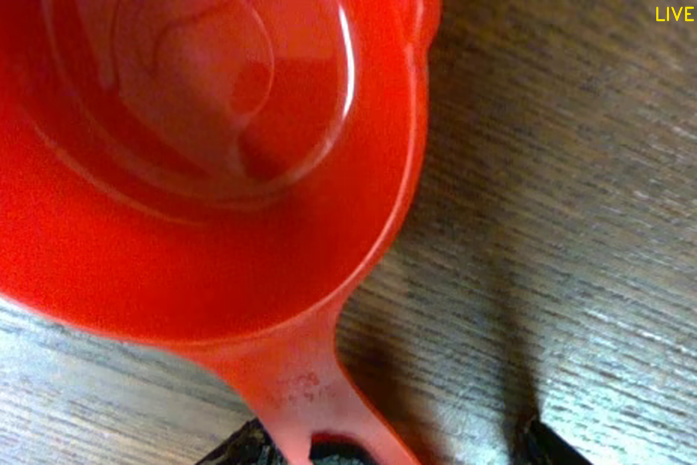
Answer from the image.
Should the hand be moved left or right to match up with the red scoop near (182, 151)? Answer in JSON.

{"value": "left"}

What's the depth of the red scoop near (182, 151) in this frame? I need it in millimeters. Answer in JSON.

{"value_mm": 72}

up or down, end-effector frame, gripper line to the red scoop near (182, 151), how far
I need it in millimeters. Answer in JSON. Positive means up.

{"up_mm": 57}

